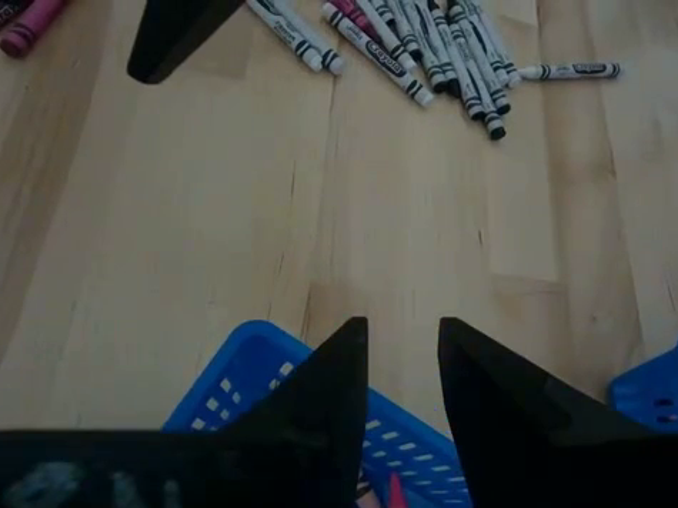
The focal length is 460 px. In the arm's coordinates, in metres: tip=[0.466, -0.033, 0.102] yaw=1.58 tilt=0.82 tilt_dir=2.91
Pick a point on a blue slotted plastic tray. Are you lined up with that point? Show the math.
Blue slotted plastic tray: at (408, 450)
Going straight down, the gripper lands at: (334, 403)
Gap right in the image: about 0.020 m
Gap up in the image: about -0.020 m
Image right, in the arm's axes = (cos(yaw), sin(yaw)) = (cos(1.58), sin(1.58)) = (-0.009, 1.000)
Image up, in the arm's axes = (-sin(yaw), cos(yaw)) = (-1.000, -0.009)
Move = gap right * image right + gap up * image up = 0.020 * (-0.009, 1.000) + (-0.020) * (-1.000, -0.009) = (0.020, 0.020) m
Target = tip + move = (0.466, -0.033) + (0.020, 0.020) = (0.486, -0.013) m
Distance to move = sqrt(0.020^2 + 0.020^2) = 0.028 m
Lined up (within 0.02 m)? 0.028 >= 0.02, so no
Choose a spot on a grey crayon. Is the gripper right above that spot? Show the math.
Grey crayon: at (331, 62)
Going straight down, the gripper lands at: (334, 403)
Gap right in the image: about -0.010 m
Gap up in the image: about 0.179 m
Image right, in the arm's axes = (cos(yaw), sin(yaw)) = (cos(1.58), sin(1.58)) = (-0.009, 1.000)
Image up, in the arm's axes = (-sin(yaw), cos(yaw)) = (-1.000, -0.009)
Move = gap right * image right + gap up * image up = -0.010 * (-0.009, 1.000) + 0.179 * (-1.000, -0.009) = (-0.179, -0.012) m
Target = tip + move = (0.466, -0.033) + (-0.179, -0.012) = (0.287, -0.045) m
Distance to move = sqrt((-0.179)^2 + (-0.012)^2) = 0.179 m
Lined up (within 0.02 m)? 0.179 >= 0.02, so no
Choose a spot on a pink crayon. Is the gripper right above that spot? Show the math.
Pink crayon: at (20, 36)
Going straight down, the gripper lands at: (334, 403)
Gap right in the image: about -0.156 m
Gap up in the image: about 0.154 m
Image right, in the arm's axes = (cos(yaw), sin(yaw)) = (cos(1.58), sin(1.58)) = (-0.009, 1.000)
Image up, in the arm's axes = (-sin(yaw), cos(yaw)) = (-1.000, -0.009)
Move = gap right * image right + gap up * image up = -0.156 * (-0.009, 1.000) + 0.154 * (-1.000, -0.009) = (-0.153, -0.157) m
Target = tip + move = (0.466, -0.033) + (-0.153, -0.157) = (0.313, -0.190) m
Distance to move = sqrt((-0.153)^2 + (-0.157)^2) = 0.219 m
Lined up (within 0.02 m)? 0.219 >= 0.02, so no
